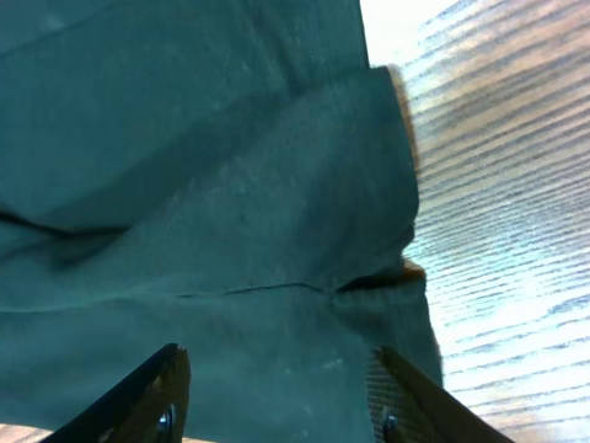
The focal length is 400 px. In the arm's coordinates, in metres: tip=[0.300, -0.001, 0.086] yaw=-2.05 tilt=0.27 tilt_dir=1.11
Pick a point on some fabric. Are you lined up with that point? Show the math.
Fabric: at (153, 185)
Spot straight below the gripper: (334, 215)
Gap right in the picture ≈ -0.093 m
Gap up in the picture ≈ 0.003 m
Picture right, in the arm's axes = (cos(yaw), sin(yaw)) = (cos(-2.05), sin(-2.05)) = (-0.461, -0.887)
Picture up, in the arm's axes = (-sin(yaw), cos(yaw)) = (0.887, -0.461)
Move = gap right × picture right + gap up × picture up = -0.093 × (-0.461, -0.887) + 0.003 × (0.887, -0.461) = (0.046, 0.081) m
Goal = tip + move = (0.300, -0.001) + (0.046, 0.081) = (0.346, 0.080) m
Distance to move = √(0.046² + 0.081²) = 0.093 m
Lined up (within 0.02 m)? 0.093 ≥ 0.02, so no
